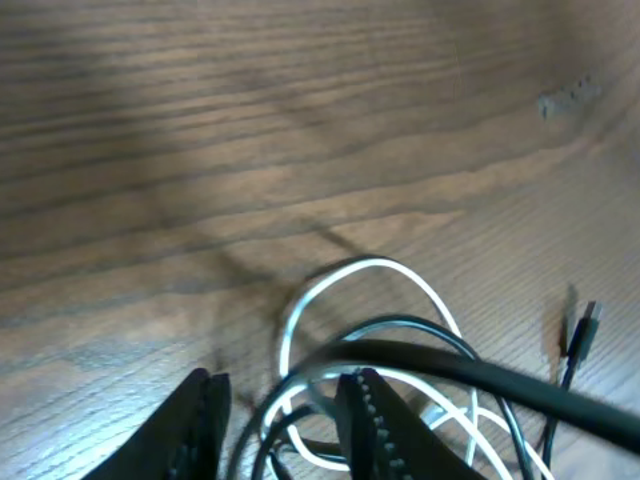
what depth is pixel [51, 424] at I'd say 13.9 cm.
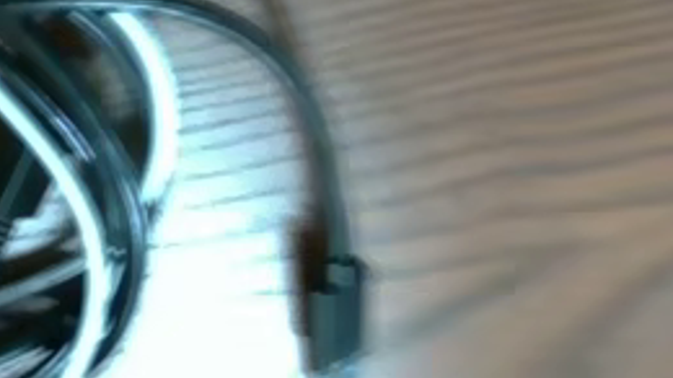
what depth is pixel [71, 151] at I'd say 15.0 cm.
